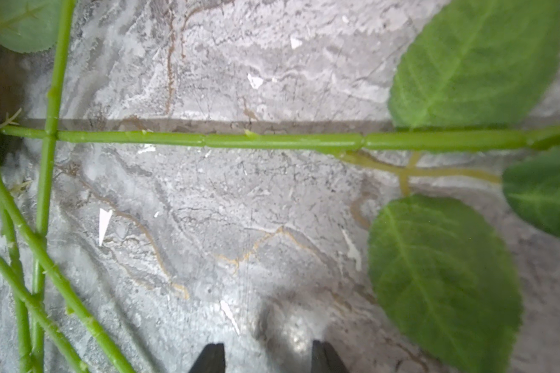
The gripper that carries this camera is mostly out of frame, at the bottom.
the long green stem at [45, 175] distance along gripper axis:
7.2 cm
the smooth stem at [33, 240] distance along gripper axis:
5.6 cm
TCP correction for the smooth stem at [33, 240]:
left by 12.2 cm, up by 0.4 cm
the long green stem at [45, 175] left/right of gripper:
left
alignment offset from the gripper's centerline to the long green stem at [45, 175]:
left by 11.8 cm, up by 3.1 cm
